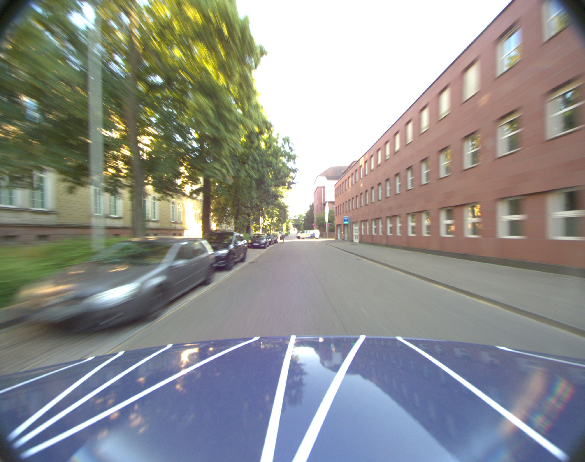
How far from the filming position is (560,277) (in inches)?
236

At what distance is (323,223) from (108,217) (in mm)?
40031

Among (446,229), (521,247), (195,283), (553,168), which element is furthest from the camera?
(446,229)

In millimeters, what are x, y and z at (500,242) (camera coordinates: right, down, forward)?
(7851, 337, 7816)

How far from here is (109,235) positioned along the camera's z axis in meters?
20.4

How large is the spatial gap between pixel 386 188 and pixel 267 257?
36.2ft

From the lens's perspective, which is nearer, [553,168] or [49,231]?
[553,168]

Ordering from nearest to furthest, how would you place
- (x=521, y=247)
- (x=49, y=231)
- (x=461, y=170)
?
(x=521, y=247)
(x=461, y=170)
(x=49, y=231)

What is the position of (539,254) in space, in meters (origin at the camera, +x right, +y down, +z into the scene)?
(7.87, 0.68, 6.57)

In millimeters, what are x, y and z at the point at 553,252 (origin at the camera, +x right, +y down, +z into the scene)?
(7879, 574, 6238)

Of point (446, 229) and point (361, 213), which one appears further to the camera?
point (361, 213)

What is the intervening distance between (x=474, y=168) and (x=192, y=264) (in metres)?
11.6

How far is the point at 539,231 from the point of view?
21.6ft

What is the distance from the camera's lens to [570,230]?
6.02 metres

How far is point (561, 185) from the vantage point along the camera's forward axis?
233 inches

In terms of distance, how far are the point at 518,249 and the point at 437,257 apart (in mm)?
3825

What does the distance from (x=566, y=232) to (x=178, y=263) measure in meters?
11.0

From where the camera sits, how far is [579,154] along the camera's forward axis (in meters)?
5.53

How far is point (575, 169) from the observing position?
5634mm

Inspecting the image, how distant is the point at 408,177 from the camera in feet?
45.1

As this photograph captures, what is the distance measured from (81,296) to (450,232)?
13.8 metres

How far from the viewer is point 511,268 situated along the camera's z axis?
7327 mm

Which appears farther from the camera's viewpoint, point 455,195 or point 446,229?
point 446,229
